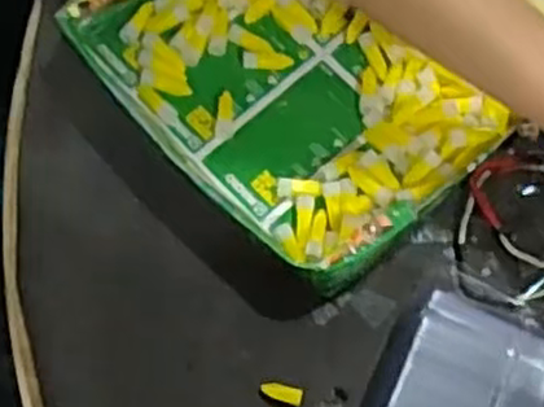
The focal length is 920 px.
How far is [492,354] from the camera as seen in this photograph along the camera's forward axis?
522mm

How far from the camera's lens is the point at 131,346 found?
552 millimetres

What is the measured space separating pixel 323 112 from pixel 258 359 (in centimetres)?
16.5

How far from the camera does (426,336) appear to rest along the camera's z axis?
0.532 meters

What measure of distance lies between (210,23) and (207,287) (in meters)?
0.172

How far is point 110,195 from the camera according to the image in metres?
0.577

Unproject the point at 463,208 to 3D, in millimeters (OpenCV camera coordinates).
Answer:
(118, 3, 565)

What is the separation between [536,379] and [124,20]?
0.338 meters

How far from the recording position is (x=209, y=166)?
0.573m

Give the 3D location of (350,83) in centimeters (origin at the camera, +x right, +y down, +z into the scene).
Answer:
(5.1, -7.7, 59.7)

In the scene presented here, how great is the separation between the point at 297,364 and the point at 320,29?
0.220m

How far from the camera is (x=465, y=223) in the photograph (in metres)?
0.562

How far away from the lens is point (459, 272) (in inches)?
21.78

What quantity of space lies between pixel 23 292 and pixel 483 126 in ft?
0.979

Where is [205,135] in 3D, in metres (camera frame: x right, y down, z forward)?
(-0.042, -0.043, 0.587)

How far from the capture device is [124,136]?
1.925 ft

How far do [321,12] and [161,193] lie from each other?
15.9cm

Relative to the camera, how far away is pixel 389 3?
479 mm
